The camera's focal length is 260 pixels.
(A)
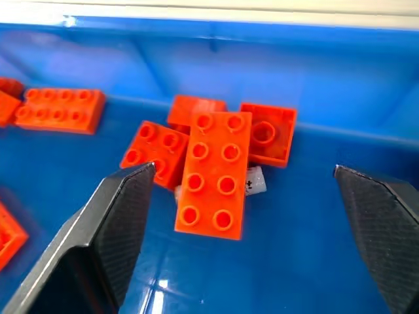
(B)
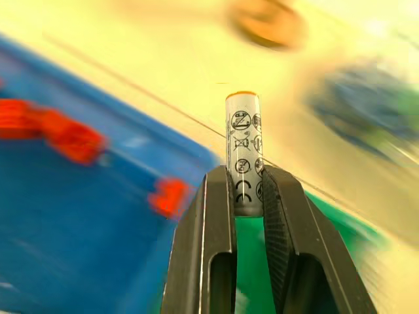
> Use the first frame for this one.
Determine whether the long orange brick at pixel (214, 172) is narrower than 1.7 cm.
No
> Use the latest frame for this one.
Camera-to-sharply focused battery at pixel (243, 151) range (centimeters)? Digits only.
9.9
